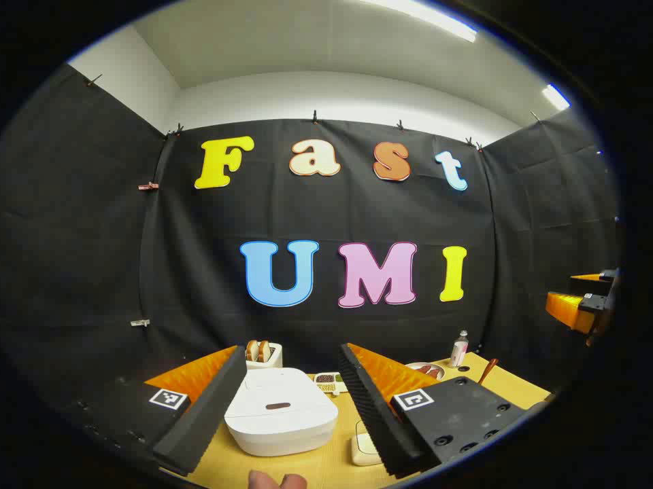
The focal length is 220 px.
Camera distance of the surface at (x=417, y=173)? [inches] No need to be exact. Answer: 38 in
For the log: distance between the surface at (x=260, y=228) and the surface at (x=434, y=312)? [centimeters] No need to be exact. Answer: 89 cm
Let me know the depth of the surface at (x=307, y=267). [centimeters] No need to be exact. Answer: 88 cm
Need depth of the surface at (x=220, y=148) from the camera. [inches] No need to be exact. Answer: 35 in
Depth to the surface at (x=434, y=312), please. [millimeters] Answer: 870 mm
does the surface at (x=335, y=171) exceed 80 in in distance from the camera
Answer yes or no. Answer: No
